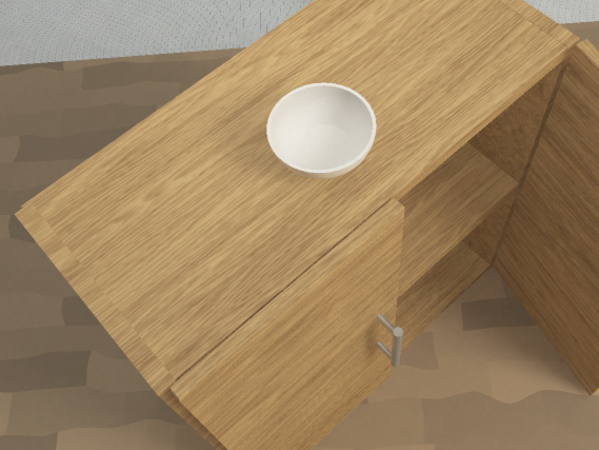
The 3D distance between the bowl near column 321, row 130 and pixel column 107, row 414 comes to 651 millimeters.
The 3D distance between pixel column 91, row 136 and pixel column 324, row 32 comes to 748 millimeters.
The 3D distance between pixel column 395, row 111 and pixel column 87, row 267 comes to 305 millimeters.
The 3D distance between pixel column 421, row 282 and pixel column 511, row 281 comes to 139 millimeters.
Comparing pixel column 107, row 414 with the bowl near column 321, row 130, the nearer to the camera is the bowl near column 321, row 130.
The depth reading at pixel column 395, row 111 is 645 millimeters.
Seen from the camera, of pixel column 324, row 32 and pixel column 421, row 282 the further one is pixel column 421, row 282.
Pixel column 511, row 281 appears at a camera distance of 1084 millimeters.
